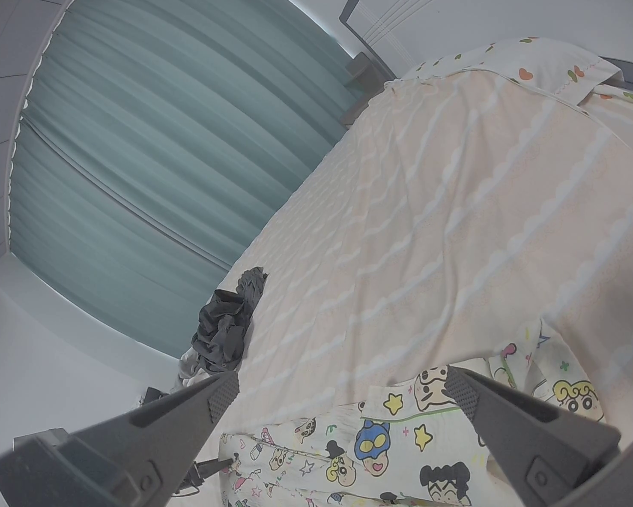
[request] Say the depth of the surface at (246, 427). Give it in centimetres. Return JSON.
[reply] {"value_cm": 39.0}
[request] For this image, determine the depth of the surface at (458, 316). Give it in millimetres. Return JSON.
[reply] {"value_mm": 204}
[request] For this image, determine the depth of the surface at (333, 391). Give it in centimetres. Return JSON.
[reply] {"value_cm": 28.7}
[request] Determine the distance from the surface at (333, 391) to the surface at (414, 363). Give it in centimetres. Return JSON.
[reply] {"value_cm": 13.4}
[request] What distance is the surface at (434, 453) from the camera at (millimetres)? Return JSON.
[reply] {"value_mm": 124}
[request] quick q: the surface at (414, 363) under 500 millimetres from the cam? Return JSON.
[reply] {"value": true}
